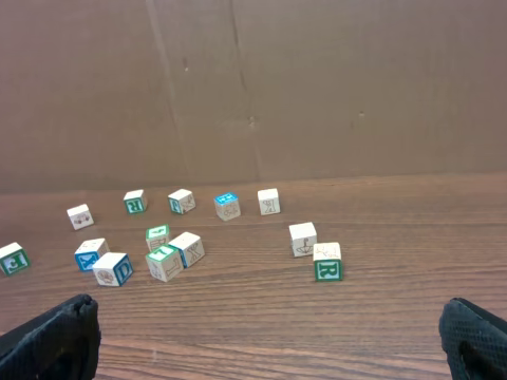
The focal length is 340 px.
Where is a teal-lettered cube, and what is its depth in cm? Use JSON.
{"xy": [10, 254], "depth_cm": 47.3}
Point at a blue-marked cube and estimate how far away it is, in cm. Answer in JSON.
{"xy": [92, 249], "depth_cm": 45.4}
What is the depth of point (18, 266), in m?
0.482
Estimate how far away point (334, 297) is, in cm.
35.9
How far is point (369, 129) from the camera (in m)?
0.590
